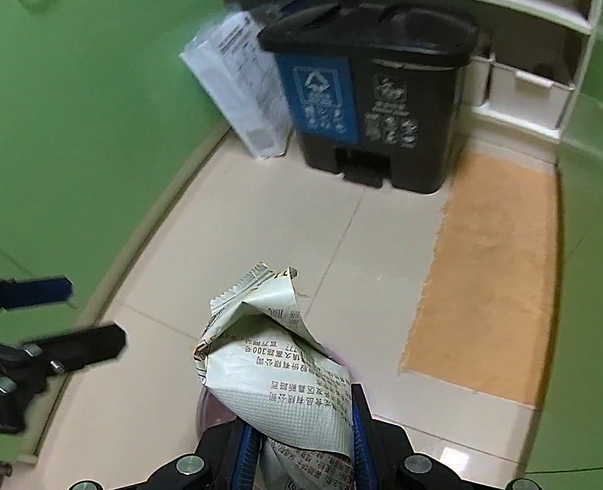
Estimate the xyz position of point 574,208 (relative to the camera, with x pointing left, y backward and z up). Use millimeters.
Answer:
(-537, -559, 100)

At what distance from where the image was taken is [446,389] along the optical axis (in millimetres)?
531

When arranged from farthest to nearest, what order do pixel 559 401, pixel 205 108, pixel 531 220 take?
pixel 205 108 → pixel 531 220 → pixel 559 401

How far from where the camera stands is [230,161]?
38.65 inches

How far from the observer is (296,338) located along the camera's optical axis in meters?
0.100

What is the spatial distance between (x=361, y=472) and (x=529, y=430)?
59.0 centimetres

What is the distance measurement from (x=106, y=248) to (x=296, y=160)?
52.2 centimetres

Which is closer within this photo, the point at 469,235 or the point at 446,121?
the point at 446,121

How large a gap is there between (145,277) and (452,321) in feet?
2.243

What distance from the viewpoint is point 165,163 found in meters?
0.853

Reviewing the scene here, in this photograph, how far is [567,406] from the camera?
1.156ft

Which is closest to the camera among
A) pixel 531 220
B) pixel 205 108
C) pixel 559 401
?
pixel 559 401

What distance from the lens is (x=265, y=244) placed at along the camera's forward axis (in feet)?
2.558

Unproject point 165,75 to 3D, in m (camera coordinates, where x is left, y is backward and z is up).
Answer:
(0.320, -0.748, 0.420)

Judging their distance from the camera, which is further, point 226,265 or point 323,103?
point 226,265

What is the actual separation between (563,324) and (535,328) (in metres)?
0.080

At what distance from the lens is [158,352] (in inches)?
26.55

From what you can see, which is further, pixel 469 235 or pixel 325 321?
pixel 469 235

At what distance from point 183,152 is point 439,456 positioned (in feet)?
2.955

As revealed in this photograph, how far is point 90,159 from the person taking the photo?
2.091 ft

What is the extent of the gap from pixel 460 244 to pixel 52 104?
0.850 meters

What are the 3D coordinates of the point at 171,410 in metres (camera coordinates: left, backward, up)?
(0.252, -0.595, -0.306)

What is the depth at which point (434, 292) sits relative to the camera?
0.641m
